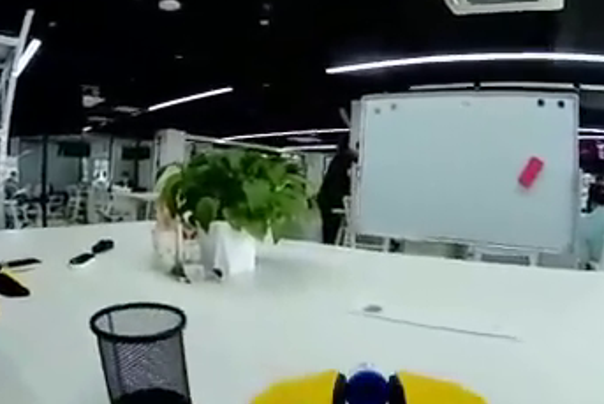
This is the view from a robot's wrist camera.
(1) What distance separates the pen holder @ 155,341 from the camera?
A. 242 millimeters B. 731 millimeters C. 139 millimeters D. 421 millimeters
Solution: A. 242 millimeters
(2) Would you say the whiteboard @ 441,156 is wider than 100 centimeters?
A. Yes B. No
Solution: B. No
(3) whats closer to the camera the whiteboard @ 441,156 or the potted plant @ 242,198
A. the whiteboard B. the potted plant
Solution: B. the potted plant
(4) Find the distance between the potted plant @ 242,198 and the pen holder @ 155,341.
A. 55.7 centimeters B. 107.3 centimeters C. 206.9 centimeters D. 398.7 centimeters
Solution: A. 55.7 centimeters
